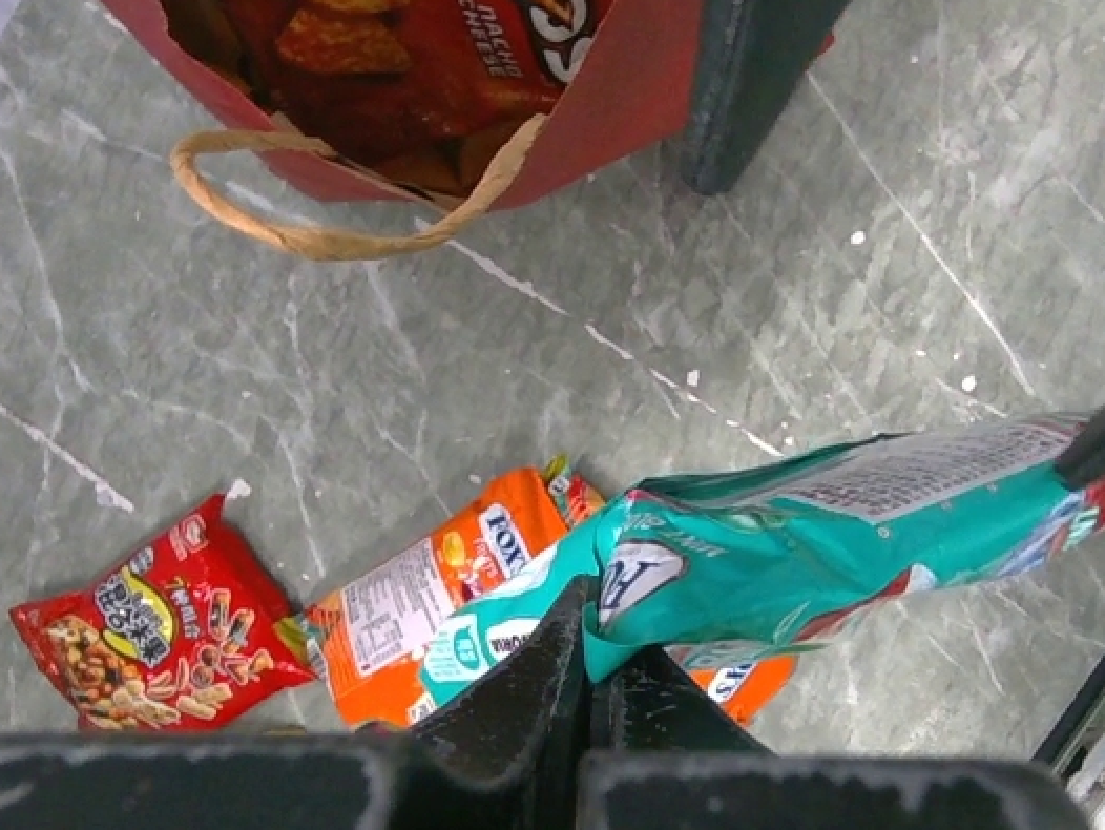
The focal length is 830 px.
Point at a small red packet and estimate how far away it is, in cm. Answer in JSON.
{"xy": [181, 637], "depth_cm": 43.0}
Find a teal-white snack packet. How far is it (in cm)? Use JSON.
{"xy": [736, 568], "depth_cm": 11.1}
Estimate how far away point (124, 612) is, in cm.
42.9
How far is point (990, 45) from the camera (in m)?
0.422
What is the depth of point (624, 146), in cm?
31.2
